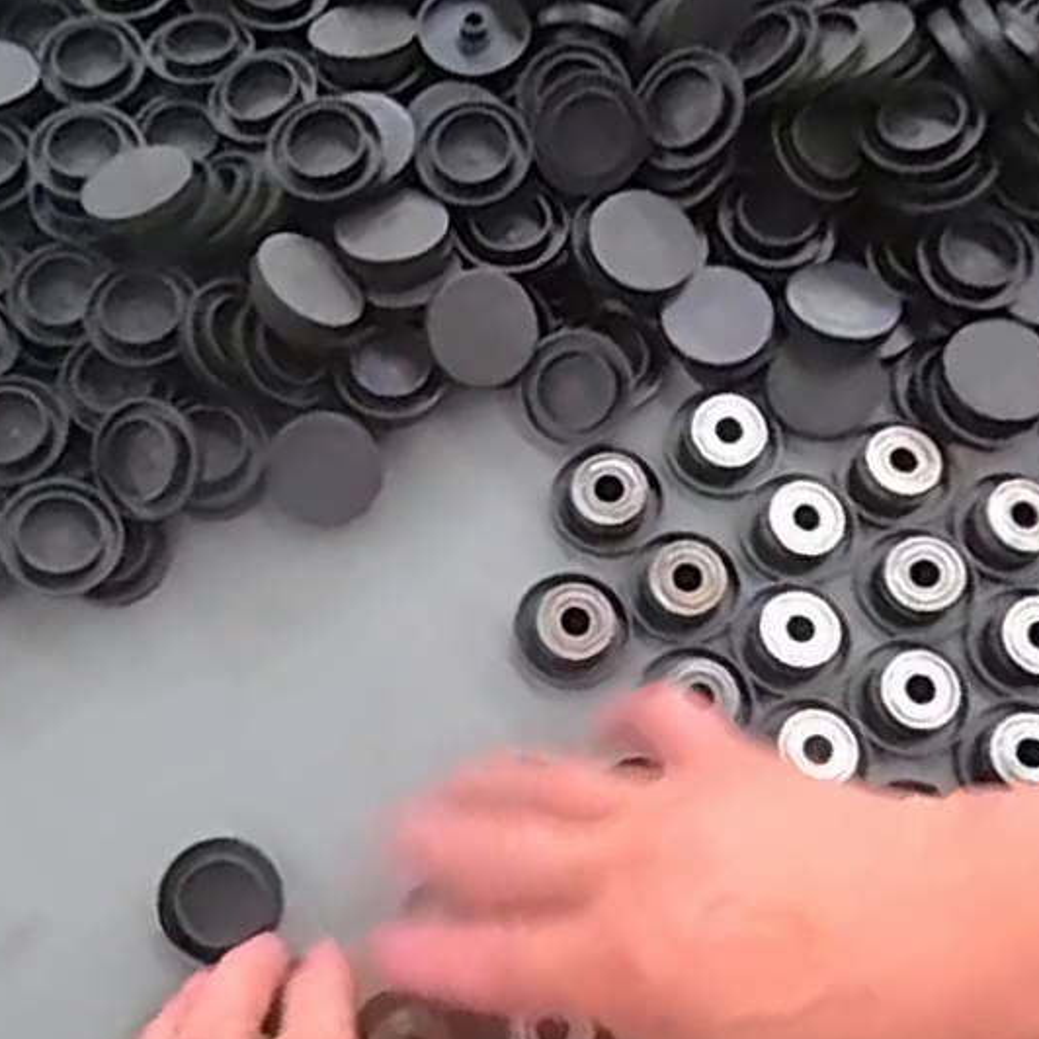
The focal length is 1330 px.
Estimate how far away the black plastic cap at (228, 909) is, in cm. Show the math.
Opposite edges: (159, 926), (274, 864)
Physical size ~ 3.5 cm
Size in the image = sqrt((274 - 159)**2 + (926 - 864)**2) = 131 px
Distance from the camera = focal length * physical size / size in the image = 1330 * 3.5 / 131 = 35.5 cm
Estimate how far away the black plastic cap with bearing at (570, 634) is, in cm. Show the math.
Opposite edges: (512, 626), (628, 626)
Physical size ~ 3.2 cm
Size in the image = 628 - 512 = 116 px
Distance from the camera = focal length * physical size / size in the image = 1330 * 3.2 / 116 = 36.7 cm
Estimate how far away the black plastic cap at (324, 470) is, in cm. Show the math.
Opposite edges: (264, 470), (383, 470)
Physical size ~ 3.4 cm
Size in the image = 383 - 264 = 119 px
Distance from the camera = focal length * physical size / size in the image = 1330 * 3.4 / 119 = 38.0 cm
